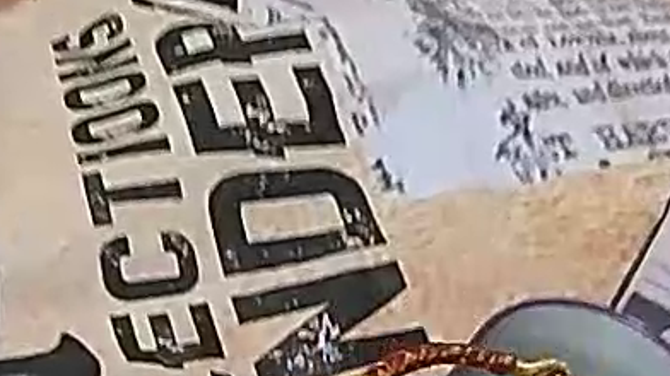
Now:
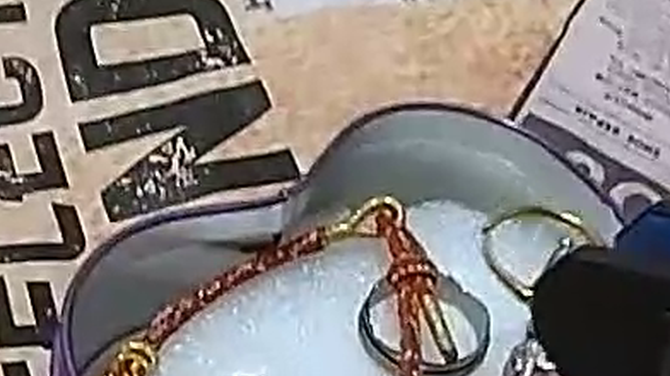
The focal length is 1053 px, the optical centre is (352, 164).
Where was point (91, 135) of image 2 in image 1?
[243, 308]
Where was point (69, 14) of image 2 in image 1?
[221, 192]
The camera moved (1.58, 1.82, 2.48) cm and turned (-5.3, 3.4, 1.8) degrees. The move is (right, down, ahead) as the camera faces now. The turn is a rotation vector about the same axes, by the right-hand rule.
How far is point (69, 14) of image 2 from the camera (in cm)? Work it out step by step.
Same point in image 1: (221, 192)
Lens distortion: too large to triangulate
Estimated depth ≈ 22.5 cm
